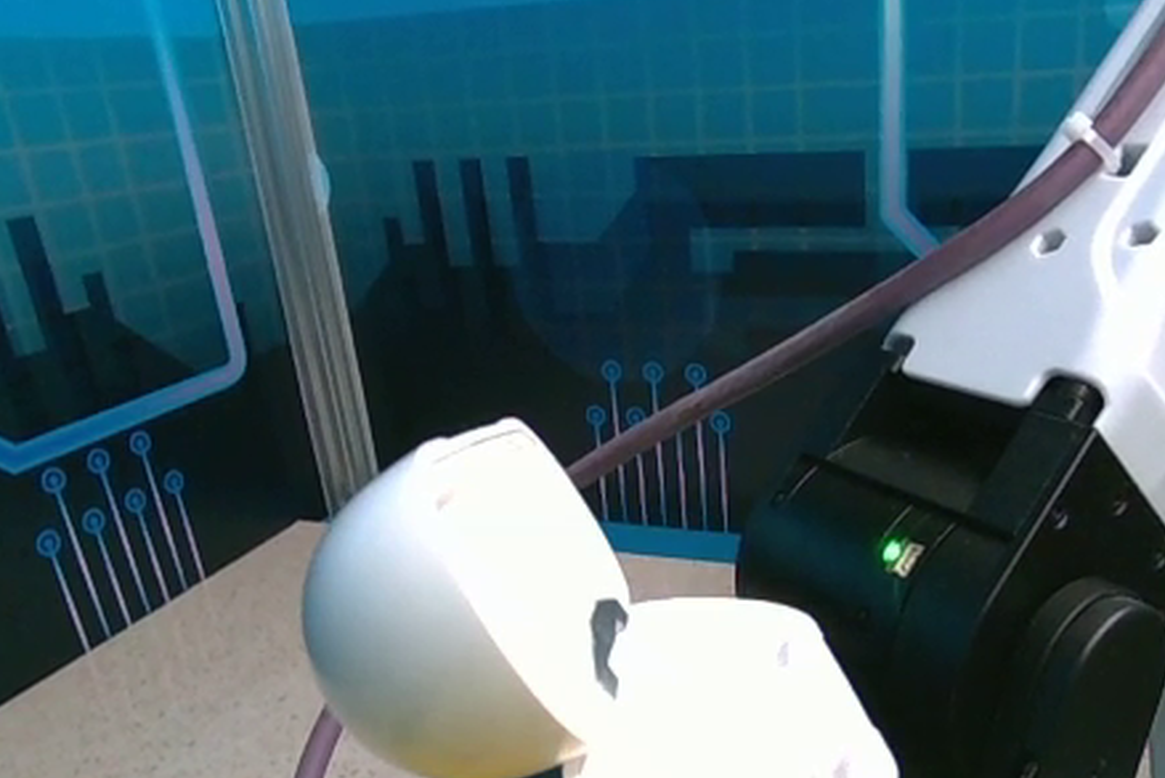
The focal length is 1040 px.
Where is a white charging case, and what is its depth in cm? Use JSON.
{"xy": [728, 774], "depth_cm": 6.1}
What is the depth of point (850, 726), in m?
0.066
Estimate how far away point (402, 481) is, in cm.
6.8
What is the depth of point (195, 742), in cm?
62.3
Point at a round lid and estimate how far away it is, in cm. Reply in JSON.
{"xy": [455, 601], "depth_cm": 6.2}
